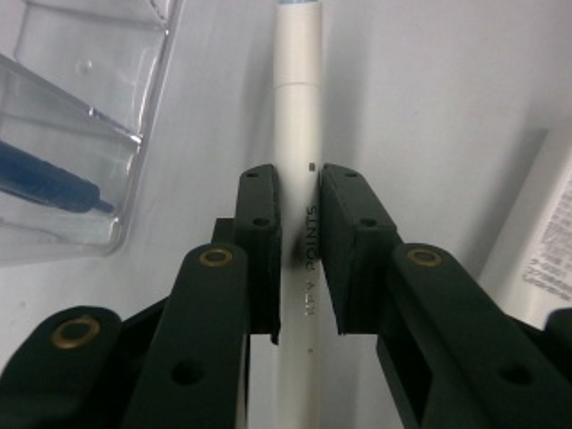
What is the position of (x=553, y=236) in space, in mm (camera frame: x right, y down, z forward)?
(73, 6, 108)

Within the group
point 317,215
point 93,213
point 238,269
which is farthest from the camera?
point 93,213

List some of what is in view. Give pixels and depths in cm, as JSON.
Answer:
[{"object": "white pen", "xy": [297, 108], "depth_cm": 10.0}]

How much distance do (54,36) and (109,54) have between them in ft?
0.08

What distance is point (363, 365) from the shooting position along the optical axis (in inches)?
5.17

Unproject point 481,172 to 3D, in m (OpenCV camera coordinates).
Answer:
(0.065, -0.014, 0.130)

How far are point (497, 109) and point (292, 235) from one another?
8.3 centimetres

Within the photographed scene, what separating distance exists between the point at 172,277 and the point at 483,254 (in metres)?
0.11

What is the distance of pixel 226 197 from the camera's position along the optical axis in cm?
13.6

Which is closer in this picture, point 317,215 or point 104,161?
point 317,215

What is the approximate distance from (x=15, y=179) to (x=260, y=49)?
87 mm

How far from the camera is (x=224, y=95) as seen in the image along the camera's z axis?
0.14 meters

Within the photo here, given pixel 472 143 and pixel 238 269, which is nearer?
pixel 238 269

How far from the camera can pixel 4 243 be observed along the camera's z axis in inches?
5.51

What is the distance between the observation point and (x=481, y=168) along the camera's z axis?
130 mm

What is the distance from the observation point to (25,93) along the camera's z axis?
138 millimetres

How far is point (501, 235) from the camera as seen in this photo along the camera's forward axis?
0.401 feet

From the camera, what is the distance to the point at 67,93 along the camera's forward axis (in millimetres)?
136
